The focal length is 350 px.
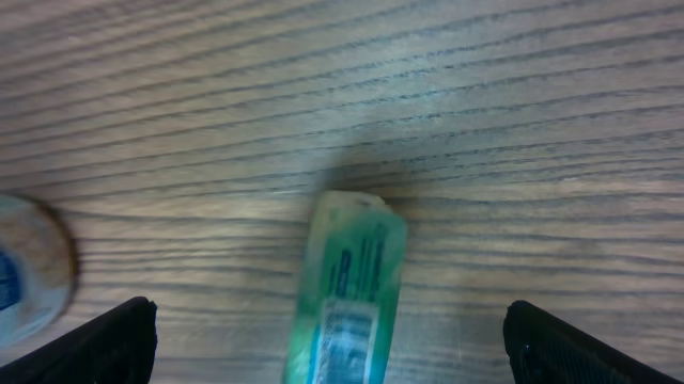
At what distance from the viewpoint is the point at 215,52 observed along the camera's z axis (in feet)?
0.48

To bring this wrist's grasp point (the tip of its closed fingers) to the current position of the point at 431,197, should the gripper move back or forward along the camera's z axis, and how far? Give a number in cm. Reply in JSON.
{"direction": "forward", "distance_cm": 4.6}

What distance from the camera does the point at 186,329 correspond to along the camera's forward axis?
0.16 metres

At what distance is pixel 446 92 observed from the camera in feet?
0.45

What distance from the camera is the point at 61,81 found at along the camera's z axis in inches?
6.15

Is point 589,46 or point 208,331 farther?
point 208,331

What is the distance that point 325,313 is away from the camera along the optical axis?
0.10 metres

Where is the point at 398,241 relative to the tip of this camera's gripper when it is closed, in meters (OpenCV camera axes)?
(0.017, -0.020, 0.003)

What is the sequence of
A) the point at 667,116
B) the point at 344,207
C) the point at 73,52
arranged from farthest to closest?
the point at 73,52 > the point at 667,116 > the point at 344,207

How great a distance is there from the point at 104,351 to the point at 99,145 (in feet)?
0.37

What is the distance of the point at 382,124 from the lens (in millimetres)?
142

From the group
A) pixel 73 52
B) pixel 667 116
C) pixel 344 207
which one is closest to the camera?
pixel 344 207

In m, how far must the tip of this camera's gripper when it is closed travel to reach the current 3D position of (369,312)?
0.009

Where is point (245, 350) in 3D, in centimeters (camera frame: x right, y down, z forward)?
(-4.2, 7.1, 15.3)

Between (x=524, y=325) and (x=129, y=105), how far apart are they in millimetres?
170

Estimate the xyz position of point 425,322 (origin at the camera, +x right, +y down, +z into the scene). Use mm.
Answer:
(36, 55, 144)

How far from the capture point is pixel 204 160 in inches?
5.93

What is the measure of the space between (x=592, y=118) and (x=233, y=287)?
16.2 centimetres

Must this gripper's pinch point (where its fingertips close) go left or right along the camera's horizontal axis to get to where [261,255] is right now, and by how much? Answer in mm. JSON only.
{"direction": "left", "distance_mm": 33}

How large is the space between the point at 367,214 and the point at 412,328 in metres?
0.07

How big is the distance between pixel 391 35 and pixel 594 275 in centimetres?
12.5

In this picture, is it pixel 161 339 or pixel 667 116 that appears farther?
pixel 161 339

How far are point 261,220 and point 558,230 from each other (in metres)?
0.12

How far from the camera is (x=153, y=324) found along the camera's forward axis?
96 mm

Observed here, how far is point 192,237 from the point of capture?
15.3cm

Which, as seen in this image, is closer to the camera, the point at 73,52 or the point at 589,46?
the point at 589,46

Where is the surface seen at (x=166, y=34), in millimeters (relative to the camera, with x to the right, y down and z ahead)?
(-75, -68, 150)
